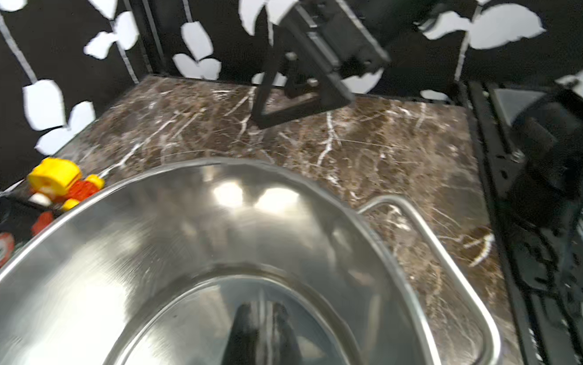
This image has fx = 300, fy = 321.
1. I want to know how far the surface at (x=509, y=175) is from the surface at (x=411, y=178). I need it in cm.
12.4
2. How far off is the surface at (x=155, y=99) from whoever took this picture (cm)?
62.4
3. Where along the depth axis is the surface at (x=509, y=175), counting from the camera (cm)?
43.6
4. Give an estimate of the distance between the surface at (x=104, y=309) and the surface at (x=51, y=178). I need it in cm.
22.8
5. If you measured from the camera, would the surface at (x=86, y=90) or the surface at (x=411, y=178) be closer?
surface at (x=411, y=178)
